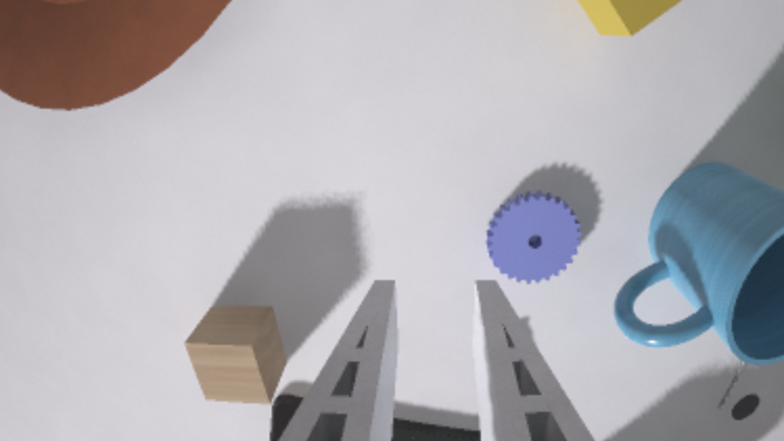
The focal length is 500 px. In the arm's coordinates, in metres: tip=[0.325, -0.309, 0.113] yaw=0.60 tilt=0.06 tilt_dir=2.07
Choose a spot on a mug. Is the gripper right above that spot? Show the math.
Mug: at (720, 251)
Where the gripper would land: (433, 160)
Gap right in the picture: about 0.118 m
Gap up in the picture: about -0.022 m
Picture right, in the arm's axes = (cos(yaw), sin(yaw)) = (cos(0.60), sin(0.60)) = (0.825, 0.565)
Picture up, in the arm's axes = (-sin(yaw), cos(yaw)) = (-0.565, 0.825)
Move = gap right * picture right + gap up * picture up = 0.118 * (0.825, 0.565) + (-0.022) * (-0.565, 0.825) = (0.110, 0.049) m
New position = tip + move = (0.325, -0.309) + (0.110, 0.049) = (0.435, -0.260) m
Length of the move = sqrt(0.110^2 + 0.049^2) = 0.120 m
Lined up (within 0.02 m)? 0.120 >= 0.02, so no
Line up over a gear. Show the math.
Gear: at (527, 224)
Where the gripper would land: (433, 160)
Gap right in the picture: about 0.046 m
Gap up in the picture: about -0.030 m
Picture right, in the arm's axes = (cos(yaw), sin(yaw)) = (cos(0.60), sin(0.60)) = (0.825, 0.565)
Picture up, in the arm's axes = (-sin(yaw), cos(yaw)) = (-0.565, 0.825)
Move = gap right * picture right + gap up * picture up = 0.046 * (0.825, 0.565) + (-0.030) * (-0.565, 0.825) = (0.055, 0.001) m
New position = tip + move = (0.325, -0.309) + (0.055, 0.001) = (0.380, -0.308) m
Length of the move = sqrt(0.055^2 + 0.001^2) = 0.055 m
Lined up before moving (within 0.02 m)? 0.055 >= 0.02, so no
